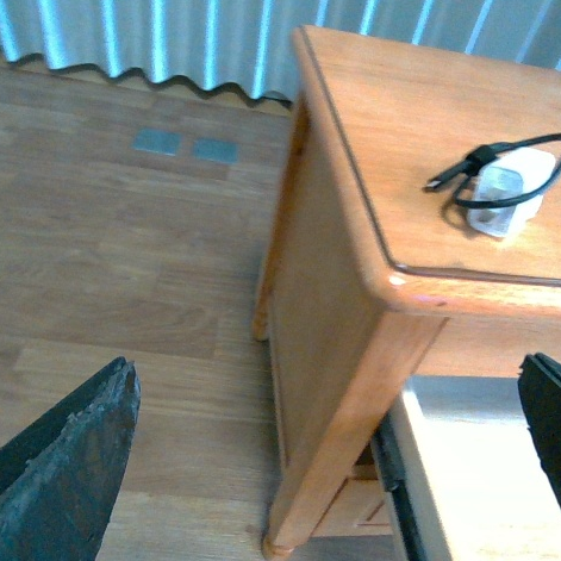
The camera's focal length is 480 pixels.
- What offset, measured in the gripper's frame, separates the fingertips from the drawer located at x=474, y=429?
- right 0.166 m, down 0.260 m and forward 0.223 m
